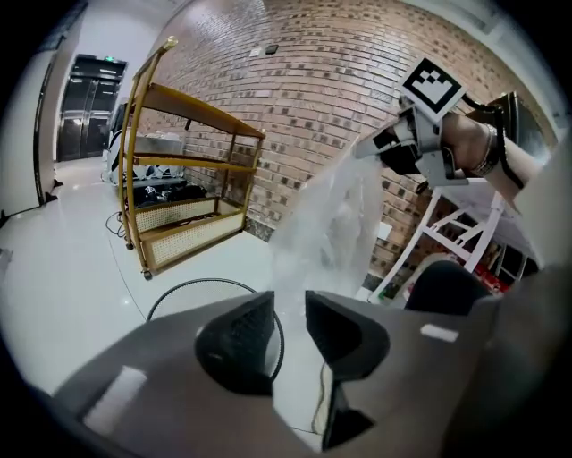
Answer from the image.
Query: What's the z-distance of the surface at [265, 236] from the camera (inches)? Reply in plain English.
Result: I'd estimate 36.7 inches.
Query: Which lies at a shorter distance from the camera: the surface at [262, 187] or the surface at [413, 193]? Reply in plain English.
Result: The surface at [413, 193] is closer to the camera.
Query: Is the surface at [290, 139] less than 20 inches away from where the picture was taken?
Result: No.
Query: From the camera, how far is the surface at [379, 270] (inches)? Reply in plain English.
Result: It's roughly 29.2 inches from the lens.
Query: Estimate the distance from the camera to the surface at [282, 156]. In inches, please. Reply in plain English.
Result: Roughly 29.9 inches.
Query: How far is the surface at [265, 236] away from the surface at [262, 187] (inches)? Reply in plain English.
Result: Estimated: 13.3 inches.
Query: Say whether the surface at [397, 226] is located less than 10 inches from the camera that shot this.
Result: No.
